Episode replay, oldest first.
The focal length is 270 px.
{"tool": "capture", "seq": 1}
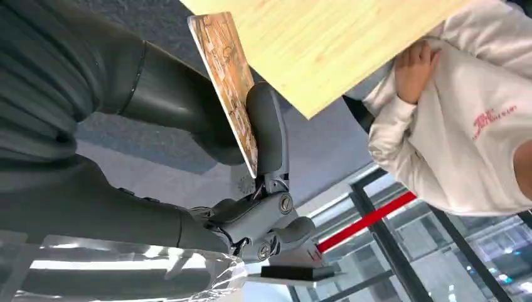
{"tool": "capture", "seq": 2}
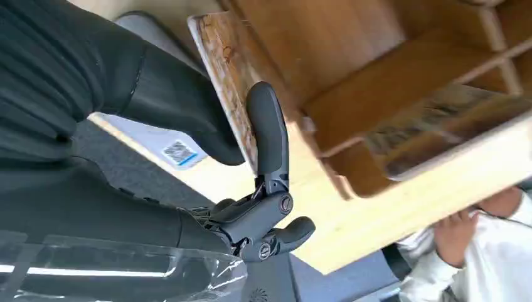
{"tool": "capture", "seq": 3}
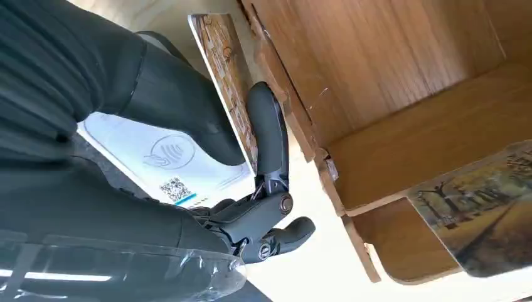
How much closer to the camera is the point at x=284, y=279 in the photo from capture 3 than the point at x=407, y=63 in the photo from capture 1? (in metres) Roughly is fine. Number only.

0.3

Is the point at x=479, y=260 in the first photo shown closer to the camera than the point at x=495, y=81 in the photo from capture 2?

no

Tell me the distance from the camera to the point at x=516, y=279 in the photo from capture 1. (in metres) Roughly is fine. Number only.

2.5

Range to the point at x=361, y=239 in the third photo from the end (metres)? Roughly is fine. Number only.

3.4

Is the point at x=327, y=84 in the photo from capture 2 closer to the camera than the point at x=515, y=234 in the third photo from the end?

yes

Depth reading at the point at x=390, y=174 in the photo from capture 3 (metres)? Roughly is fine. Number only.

0.1

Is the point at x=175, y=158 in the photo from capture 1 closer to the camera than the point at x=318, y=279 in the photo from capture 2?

yes

